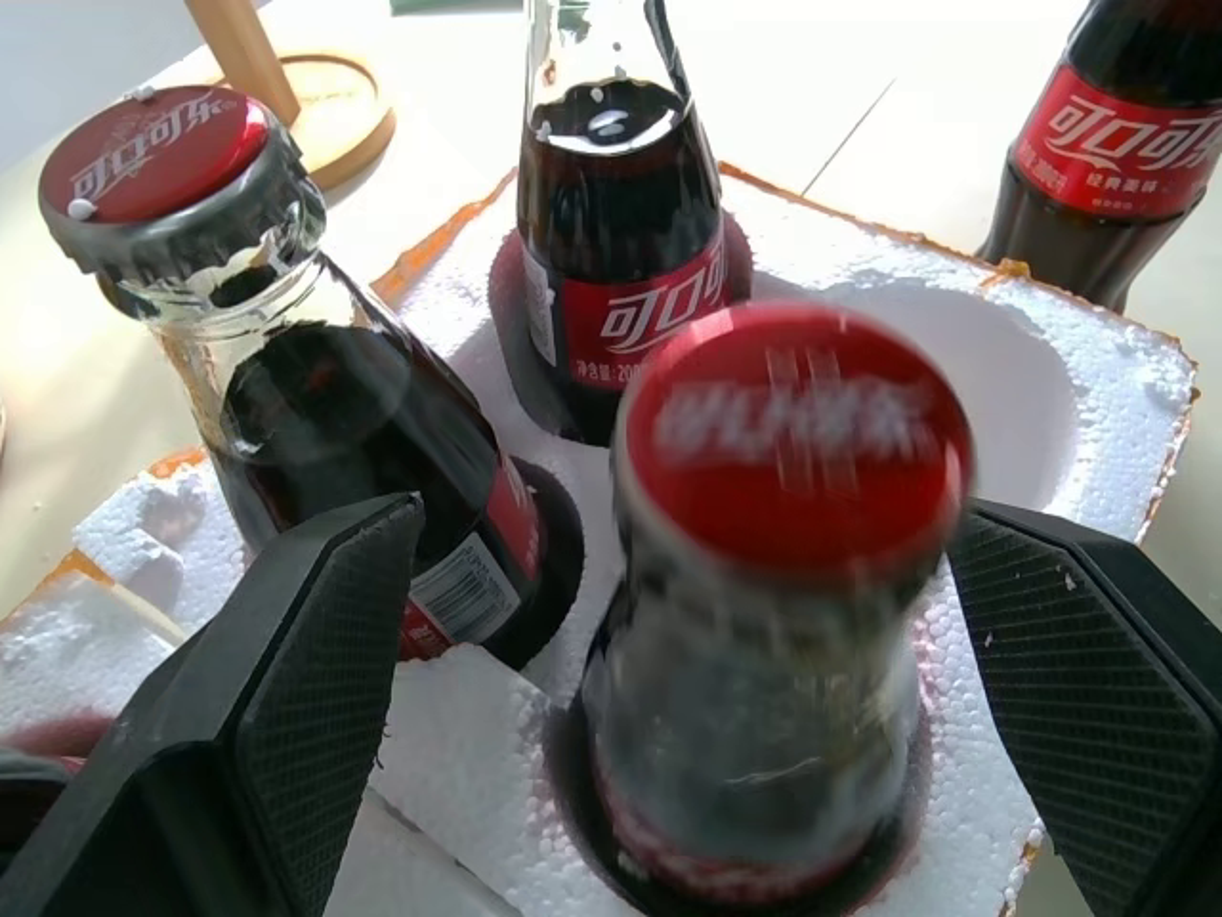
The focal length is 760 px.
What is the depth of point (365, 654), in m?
0.08
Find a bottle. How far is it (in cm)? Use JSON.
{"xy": [180, 195], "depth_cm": 9.0}
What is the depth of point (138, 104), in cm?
10.1
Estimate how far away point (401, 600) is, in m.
0.10
